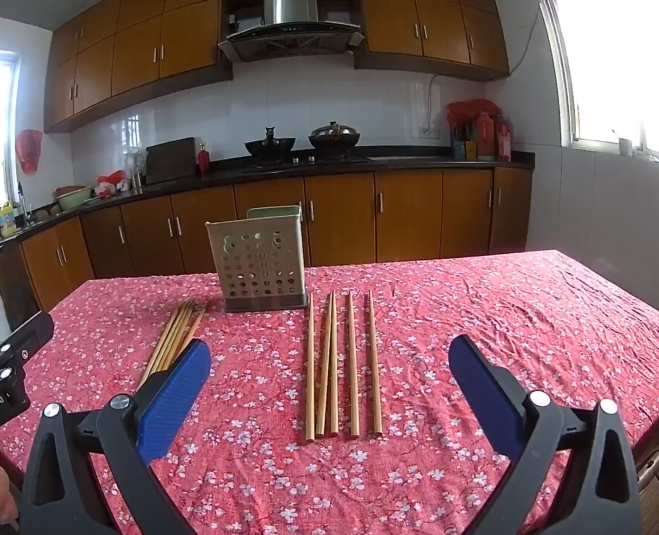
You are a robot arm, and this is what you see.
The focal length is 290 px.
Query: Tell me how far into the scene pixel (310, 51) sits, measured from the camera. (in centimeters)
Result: Roughly 158.3cm.
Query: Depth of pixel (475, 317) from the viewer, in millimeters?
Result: I'd estimate 367mm.
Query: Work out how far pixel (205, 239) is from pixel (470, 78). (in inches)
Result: My estimate is 91.0in.
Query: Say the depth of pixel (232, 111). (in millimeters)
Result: 1761mm or so.
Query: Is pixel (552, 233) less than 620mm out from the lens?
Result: No.
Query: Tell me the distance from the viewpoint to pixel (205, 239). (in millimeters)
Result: Somewhere near 1520mm.
